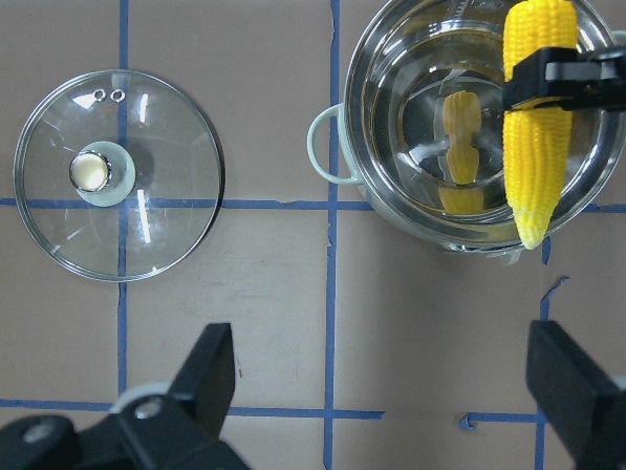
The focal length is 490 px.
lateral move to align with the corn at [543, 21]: Right by 11.4 cm
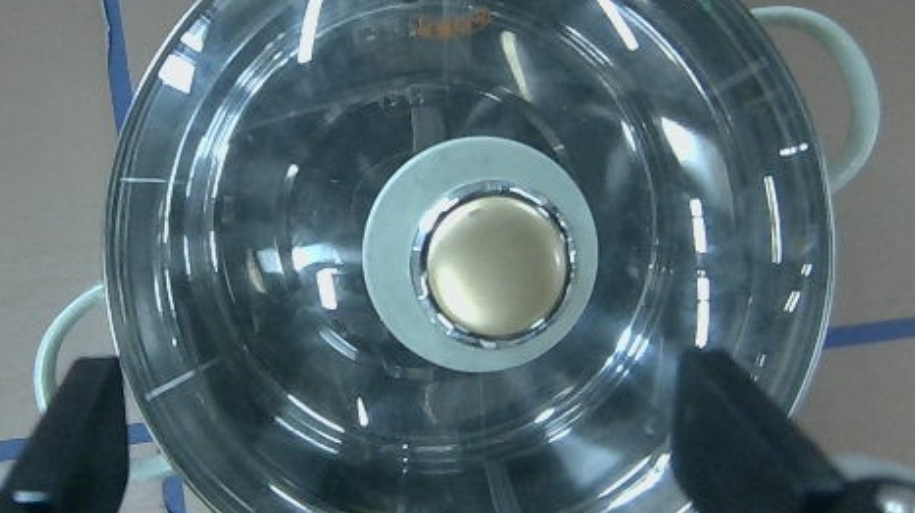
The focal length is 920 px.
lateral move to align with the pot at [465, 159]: Right by 2.5 cm
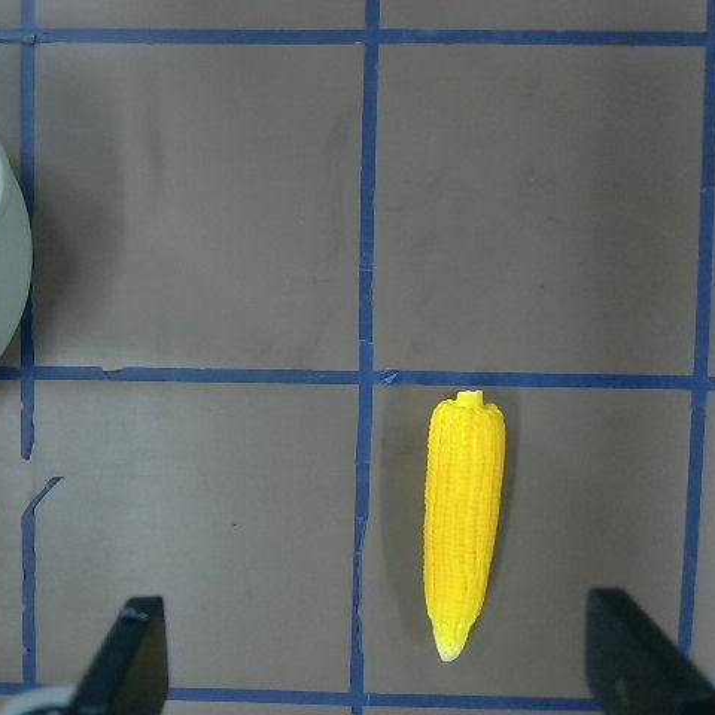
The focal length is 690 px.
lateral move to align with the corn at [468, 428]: Right by 8.2 cm
